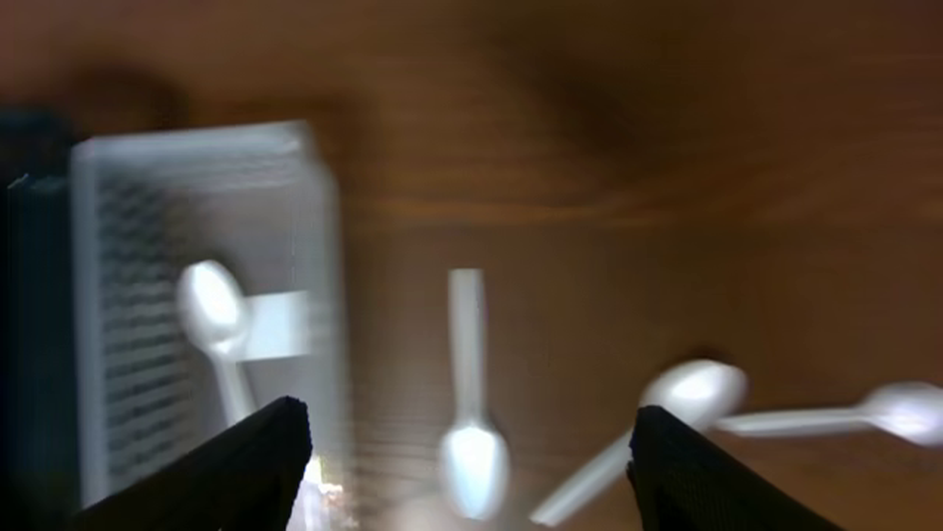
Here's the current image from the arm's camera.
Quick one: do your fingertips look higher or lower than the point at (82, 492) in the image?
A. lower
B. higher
B
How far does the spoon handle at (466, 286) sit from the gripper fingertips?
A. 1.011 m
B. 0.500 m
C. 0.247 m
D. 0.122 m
C
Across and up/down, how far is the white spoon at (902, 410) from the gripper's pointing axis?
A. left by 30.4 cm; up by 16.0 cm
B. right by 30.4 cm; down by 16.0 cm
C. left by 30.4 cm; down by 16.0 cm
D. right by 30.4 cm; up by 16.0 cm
B
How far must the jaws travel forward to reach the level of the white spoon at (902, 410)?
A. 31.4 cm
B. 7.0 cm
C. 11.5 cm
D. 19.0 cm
D
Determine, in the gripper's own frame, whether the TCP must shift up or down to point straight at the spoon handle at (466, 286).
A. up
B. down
B
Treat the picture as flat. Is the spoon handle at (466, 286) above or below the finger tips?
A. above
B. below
A
